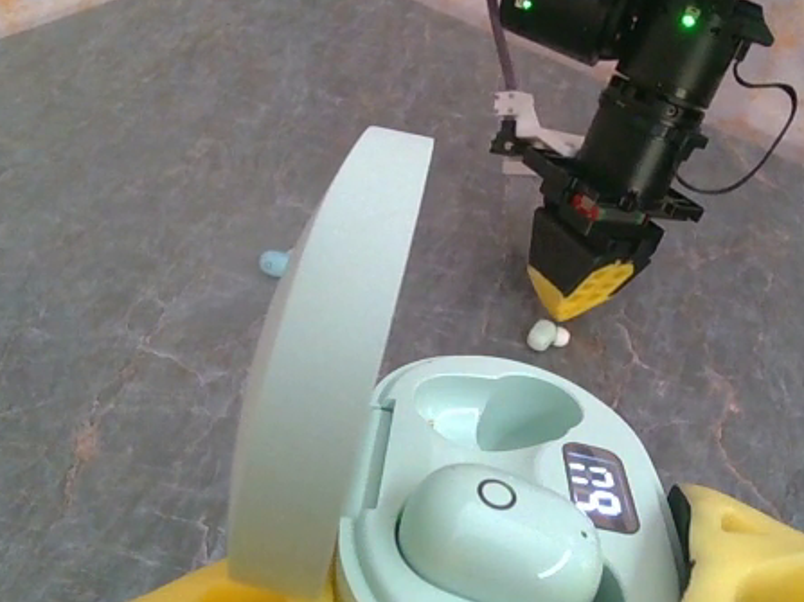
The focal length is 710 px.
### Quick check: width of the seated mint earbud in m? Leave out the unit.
0.013

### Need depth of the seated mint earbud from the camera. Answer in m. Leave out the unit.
0.067

